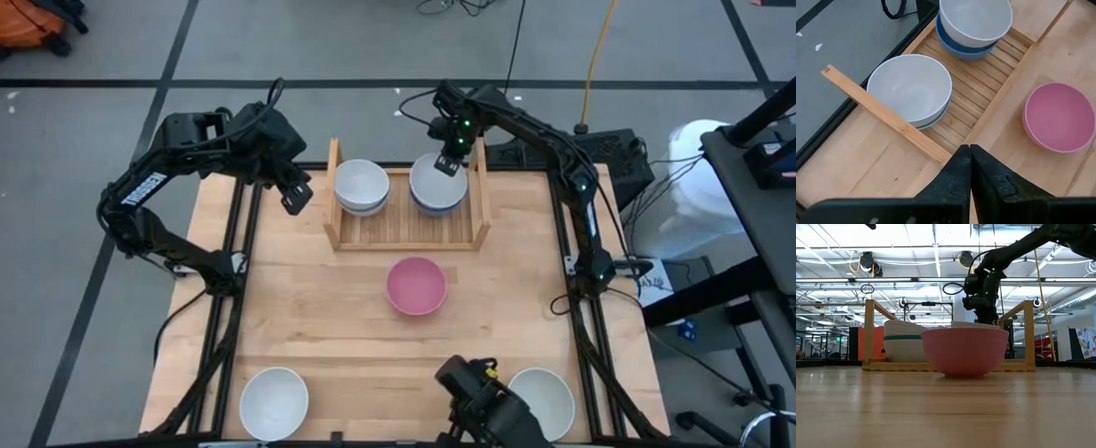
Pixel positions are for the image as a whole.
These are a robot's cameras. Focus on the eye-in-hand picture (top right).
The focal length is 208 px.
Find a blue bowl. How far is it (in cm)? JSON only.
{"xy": [961, 50], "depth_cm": 44.8}
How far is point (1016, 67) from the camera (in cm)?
50.2
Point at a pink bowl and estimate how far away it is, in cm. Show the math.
Pixel: (1060, 116)
Opposite edges: (1059, 83), (1059, 152)
Size in pixels = 152 - 83 = 69 px
True size ≈ 14.9 cm
Distance from the camera = focal length * true size / size in pixels = 208 * 14.9 / 69 = 44.9 cm
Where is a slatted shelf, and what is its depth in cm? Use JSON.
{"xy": [967, 108], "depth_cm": 47.9}
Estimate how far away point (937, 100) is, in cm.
41.0
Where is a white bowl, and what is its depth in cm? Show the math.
Pixel: (975, 20)
Opposite edges: (942, 23), (1011, 23)
Size in pixels = 1011 - 942 = 69 px
True size ≈ 14.1 cm
Distance from the camera = focal length * true size / size in pixels = 208 * 14.1 / 69 = 42.5 cm
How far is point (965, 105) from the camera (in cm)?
48.1
